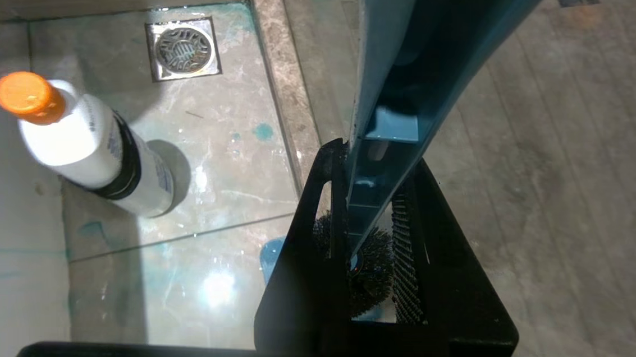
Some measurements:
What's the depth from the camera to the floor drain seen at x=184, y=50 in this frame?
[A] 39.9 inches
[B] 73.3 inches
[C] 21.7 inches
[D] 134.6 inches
C
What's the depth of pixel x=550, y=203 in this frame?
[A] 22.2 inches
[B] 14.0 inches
A
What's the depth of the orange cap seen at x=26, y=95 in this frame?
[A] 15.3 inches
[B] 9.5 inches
B
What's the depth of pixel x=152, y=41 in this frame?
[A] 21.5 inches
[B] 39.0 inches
A
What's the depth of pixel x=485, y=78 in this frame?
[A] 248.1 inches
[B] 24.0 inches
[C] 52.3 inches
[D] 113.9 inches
B
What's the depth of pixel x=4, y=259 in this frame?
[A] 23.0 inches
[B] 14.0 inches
B
